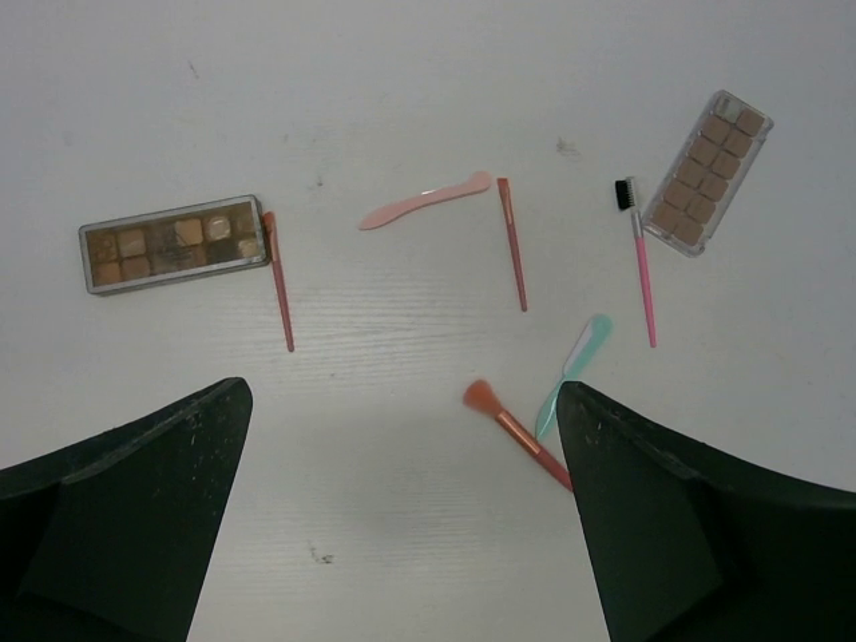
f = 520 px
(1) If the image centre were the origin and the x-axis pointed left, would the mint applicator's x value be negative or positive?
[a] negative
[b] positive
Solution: [a]
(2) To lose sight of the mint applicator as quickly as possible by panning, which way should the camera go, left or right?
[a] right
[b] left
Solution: [b]
